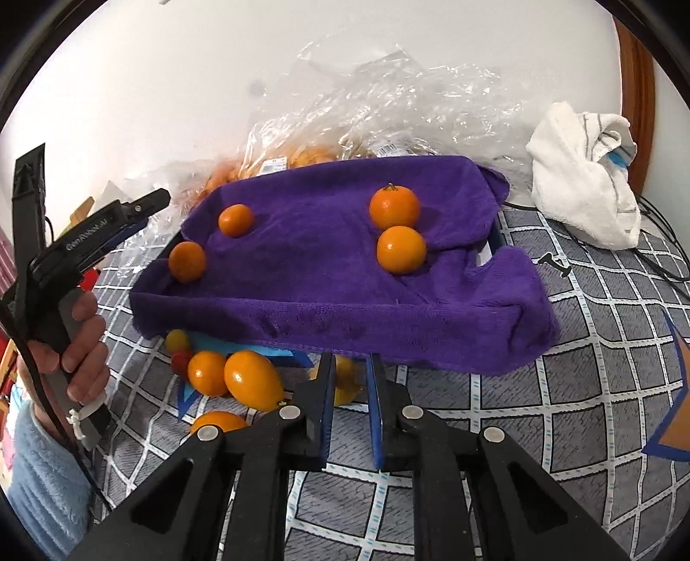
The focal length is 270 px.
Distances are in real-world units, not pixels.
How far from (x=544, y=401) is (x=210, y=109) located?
62.4cm

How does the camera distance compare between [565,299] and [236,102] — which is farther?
[236,102]

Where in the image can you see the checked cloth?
(582, 366)

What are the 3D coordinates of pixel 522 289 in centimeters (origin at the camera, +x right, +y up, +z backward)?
(8.9, 0.2, -11.6)

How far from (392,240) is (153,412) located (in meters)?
0.226

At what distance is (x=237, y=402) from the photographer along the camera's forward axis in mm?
151

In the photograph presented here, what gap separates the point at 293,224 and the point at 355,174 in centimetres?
9.0

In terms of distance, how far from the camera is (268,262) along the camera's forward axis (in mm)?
231

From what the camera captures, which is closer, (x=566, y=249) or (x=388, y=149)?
(x=566, y=249)

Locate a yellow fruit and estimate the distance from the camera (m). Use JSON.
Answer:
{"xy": [345, 383], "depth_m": 0.124}

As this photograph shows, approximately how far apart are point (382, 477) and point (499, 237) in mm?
162

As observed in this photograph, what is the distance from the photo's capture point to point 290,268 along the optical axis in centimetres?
21.8

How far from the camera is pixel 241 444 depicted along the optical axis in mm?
62

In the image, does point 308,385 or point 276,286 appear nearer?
point 308,385

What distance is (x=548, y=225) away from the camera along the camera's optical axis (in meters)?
0.189

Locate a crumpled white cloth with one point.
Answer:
(582, 173)

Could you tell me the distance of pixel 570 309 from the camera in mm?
133

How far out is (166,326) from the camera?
201 mm

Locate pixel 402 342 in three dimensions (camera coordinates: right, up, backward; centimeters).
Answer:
(2.7, -2.6, -13.7)

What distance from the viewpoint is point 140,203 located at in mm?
150
